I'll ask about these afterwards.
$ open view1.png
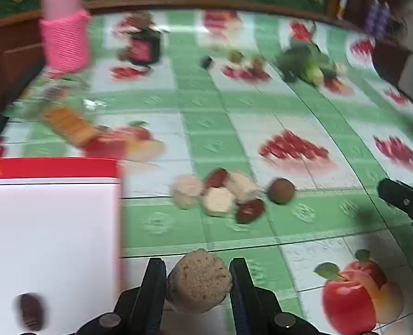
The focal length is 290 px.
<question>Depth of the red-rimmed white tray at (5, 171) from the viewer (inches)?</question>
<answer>8.6</answer>
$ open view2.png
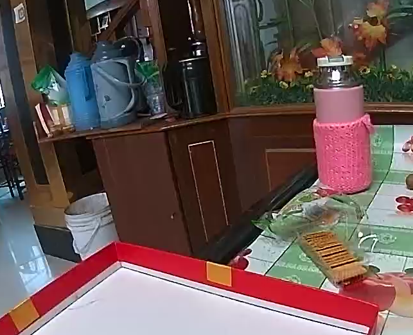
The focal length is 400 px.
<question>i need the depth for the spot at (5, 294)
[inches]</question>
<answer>75.8</answer>
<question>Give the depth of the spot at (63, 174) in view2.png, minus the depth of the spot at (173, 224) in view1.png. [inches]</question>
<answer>71.2</answer>
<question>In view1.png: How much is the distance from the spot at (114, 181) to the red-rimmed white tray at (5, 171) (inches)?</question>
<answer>4.2</answer>
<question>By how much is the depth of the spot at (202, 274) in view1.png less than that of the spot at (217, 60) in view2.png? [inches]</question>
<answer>54.2</answer>
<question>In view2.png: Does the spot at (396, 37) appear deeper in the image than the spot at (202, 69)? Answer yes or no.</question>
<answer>No</answer>
